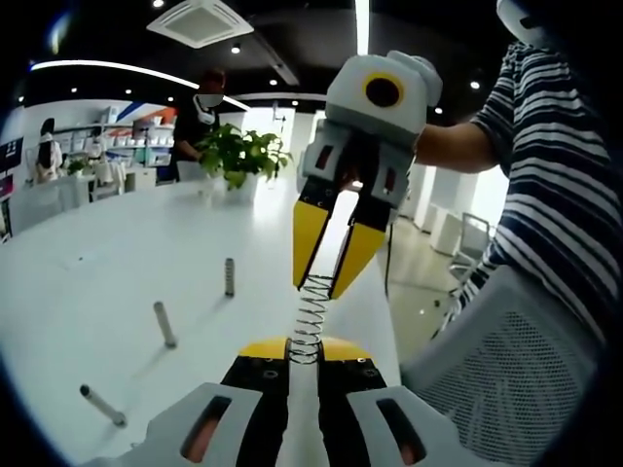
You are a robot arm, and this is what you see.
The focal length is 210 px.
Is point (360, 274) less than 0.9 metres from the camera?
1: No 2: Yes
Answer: 2
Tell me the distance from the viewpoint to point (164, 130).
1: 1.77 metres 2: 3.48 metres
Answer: 2
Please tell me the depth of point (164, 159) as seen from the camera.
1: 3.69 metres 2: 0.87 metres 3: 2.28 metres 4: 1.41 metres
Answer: 1
